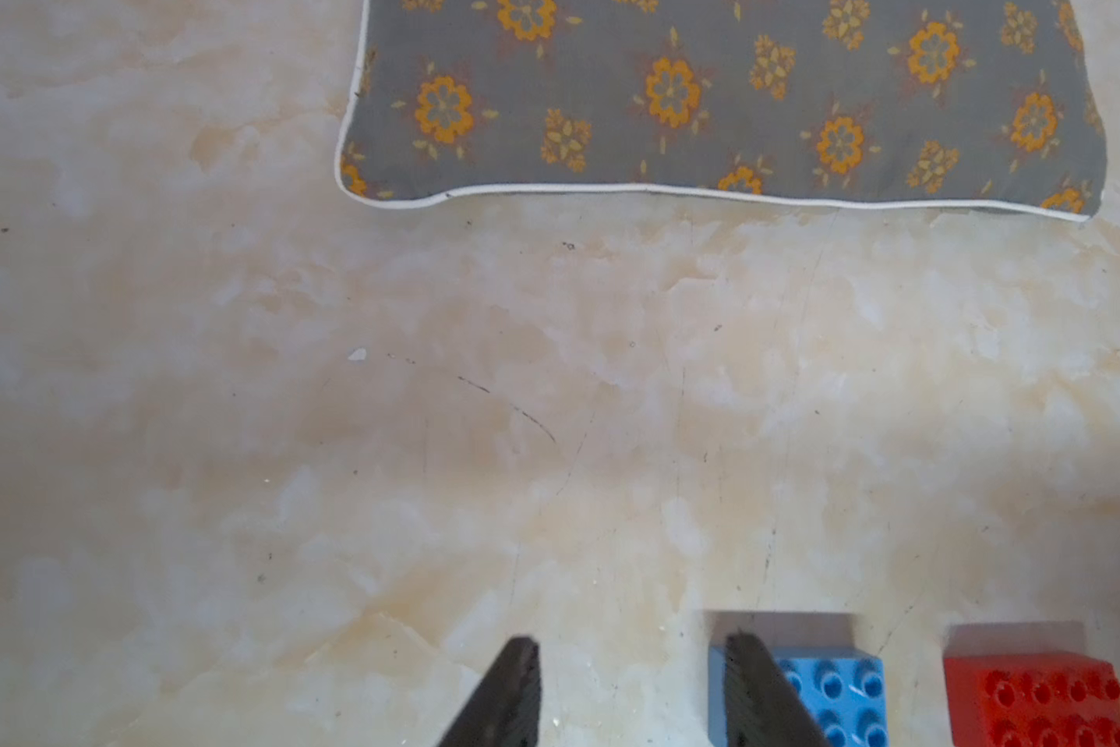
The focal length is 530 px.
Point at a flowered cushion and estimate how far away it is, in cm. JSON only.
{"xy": [774, 51], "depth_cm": 21.9}
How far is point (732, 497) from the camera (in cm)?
22.7
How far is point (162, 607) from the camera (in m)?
0.185
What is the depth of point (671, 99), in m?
0.214
